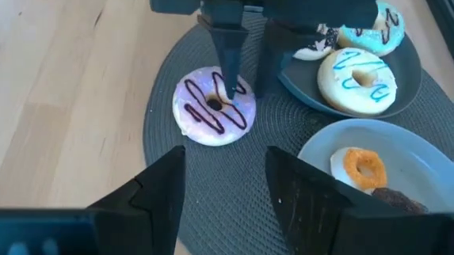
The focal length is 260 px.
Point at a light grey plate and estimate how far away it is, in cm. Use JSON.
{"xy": [419, 166], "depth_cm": 26.2}
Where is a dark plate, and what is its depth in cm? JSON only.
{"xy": [298, 77], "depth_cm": 29.6}
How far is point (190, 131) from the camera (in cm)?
23.5
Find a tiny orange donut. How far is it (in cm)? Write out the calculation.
Position in the image: (361, 158)
Edges: (361, 149), (367, 189)
Size in pixels = √((367 − 361)² + (189 − 149)²) = 40 px
Physical size ≈ 3.8 cm
Distance from the camera = focal length × physical size ÷ size in pixels = 260 × 3.8 ÷ 40 = 24.7 cm
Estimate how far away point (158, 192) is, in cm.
6.8
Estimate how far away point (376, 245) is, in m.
0.05
